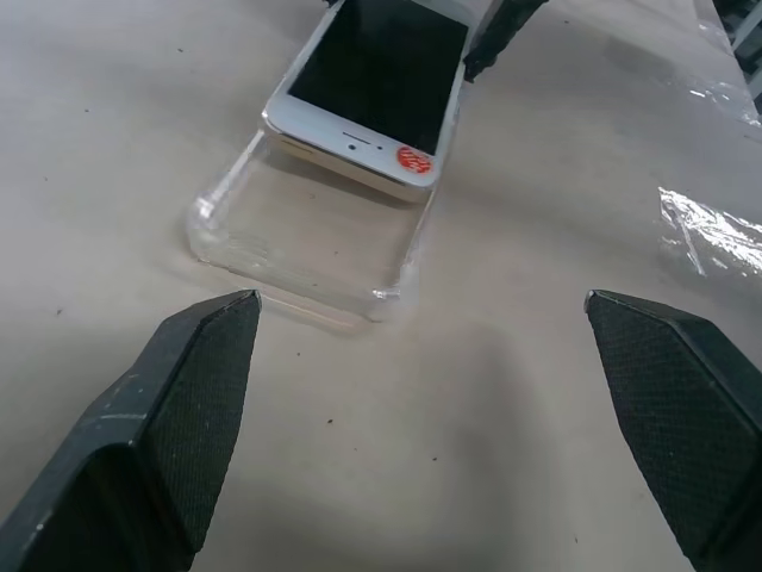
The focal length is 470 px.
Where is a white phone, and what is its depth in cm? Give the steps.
Location: (363, 104)
Edges: (303, 48), (456, 110)
Apparent span = sqrt((456 - 303)^2 + (110 - 48)^2) = 165 px
True span: about 5.6 cm
Distance = focal length * true span / apparent span = 470 * 5.6 / 165 = 16.0 cm
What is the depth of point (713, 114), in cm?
23.7
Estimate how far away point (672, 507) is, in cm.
7.1
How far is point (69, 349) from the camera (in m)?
0.10
